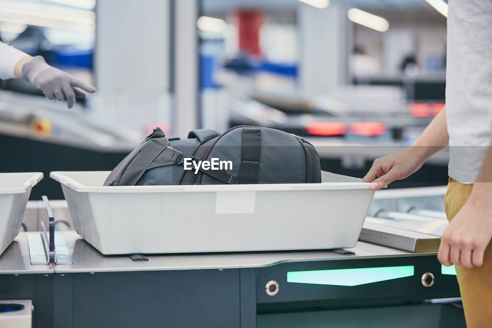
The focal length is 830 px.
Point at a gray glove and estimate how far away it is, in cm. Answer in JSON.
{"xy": [54, 81], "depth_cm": 200.2}
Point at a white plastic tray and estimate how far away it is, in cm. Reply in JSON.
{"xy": [215, 215], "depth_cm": 178.4}
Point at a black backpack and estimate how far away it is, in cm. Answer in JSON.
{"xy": [219, 157], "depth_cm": 183.8}
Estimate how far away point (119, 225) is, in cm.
176.0
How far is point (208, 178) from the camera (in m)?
1.823
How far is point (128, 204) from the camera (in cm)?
173.6
